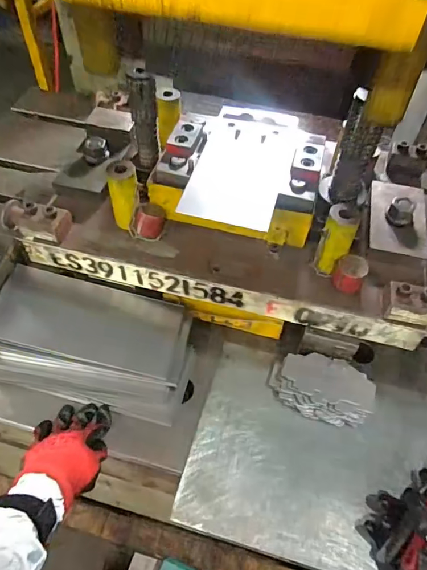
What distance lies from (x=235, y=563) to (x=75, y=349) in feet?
2.779

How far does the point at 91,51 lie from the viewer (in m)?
0.467

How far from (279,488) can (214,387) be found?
0.528ft

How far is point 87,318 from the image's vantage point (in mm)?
664

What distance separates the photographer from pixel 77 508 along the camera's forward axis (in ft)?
3.988

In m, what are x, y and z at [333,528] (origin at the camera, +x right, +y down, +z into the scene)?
(0.147, 0.298, 0.533)

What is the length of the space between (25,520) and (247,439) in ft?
0.967

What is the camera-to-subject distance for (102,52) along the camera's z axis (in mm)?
466

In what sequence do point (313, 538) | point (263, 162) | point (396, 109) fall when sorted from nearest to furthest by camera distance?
point (396, 109) < point (313, 538) < point (263, 162)

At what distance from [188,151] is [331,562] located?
0.553 meters

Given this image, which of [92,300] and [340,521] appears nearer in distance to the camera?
[340,521]

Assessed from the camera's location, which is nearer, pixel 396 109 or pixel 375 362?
pixel 396 109

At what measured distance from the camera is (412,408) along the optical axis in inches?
24.59

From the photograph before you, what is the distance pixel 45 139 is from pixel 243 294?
77.7 centimetres

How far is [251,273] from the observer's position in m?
0.607

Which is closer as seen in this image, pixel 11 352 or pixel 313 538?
pixel 313 538

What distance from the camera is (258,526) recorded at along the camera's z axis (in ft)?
1.735

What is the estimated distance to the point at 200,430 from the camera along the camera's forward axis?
0.602 m

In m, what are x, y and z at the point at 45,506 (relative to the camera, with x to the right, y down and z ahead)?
(-0.161, 0.213, 0.419)

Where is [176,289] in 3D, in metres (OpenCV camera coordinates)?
(-0.054, 0.006, 0.631)

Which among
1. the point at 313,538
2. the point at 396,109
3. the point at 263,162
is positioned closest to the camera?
the point at 396,109

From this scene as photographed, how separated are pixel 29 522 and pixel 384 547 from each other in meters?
0.396

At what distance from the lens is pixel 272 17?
211 mm
